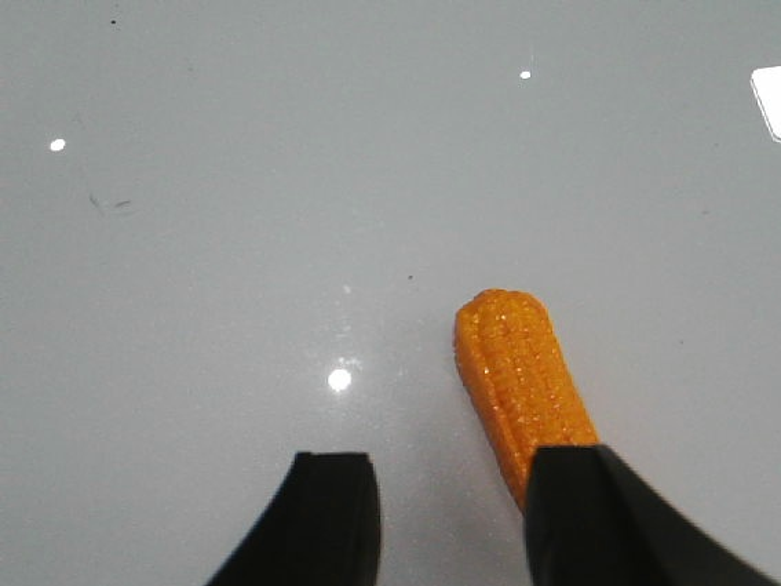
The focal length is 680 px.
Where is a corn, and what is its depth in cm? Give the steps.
Position in the image: (510, 359)
Endpoints: (477, 410), (568, 373)
Span in pixels = √((568 − 477)² + (410 − 373)²) = 98 px
Physical span ≈ 4.2 cm
Distance = focal length × physical span ÷ span in pixels = 680 × 4.2 ÷ 98 = 29.1 cm
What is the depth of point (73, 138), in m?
0.475
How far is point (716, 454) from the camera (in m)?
0.296
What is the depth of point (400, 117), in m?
0.447
